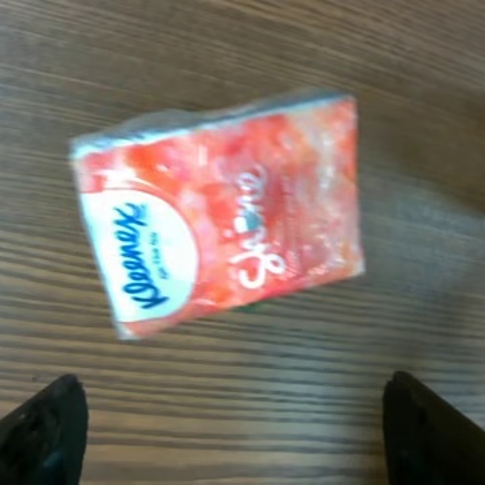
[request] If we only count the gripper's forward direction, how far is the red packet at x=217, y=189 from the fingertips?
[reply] Still 3.2 cm.
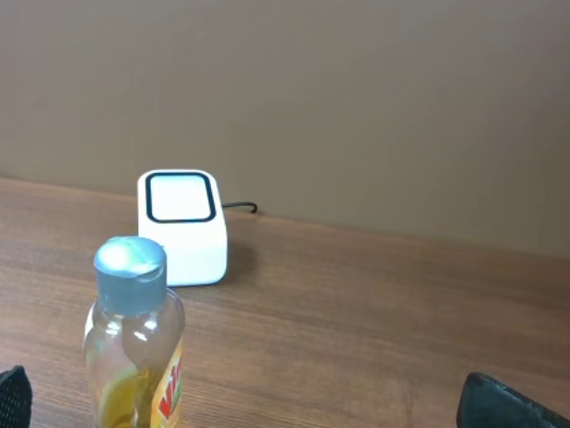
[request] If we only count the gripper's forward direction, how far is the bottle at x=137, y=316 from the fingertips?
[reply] Still 8.9 cm.
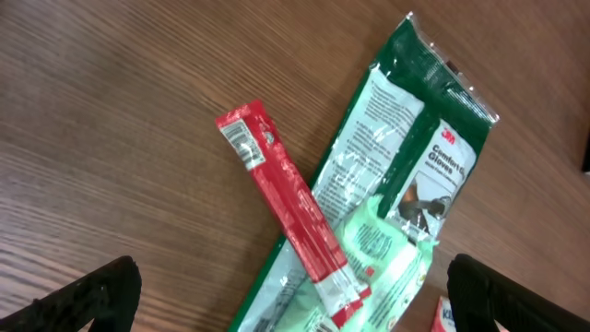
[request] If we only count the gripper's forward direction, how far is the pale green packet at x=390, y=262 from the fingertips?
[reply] Still 8.3 cm.
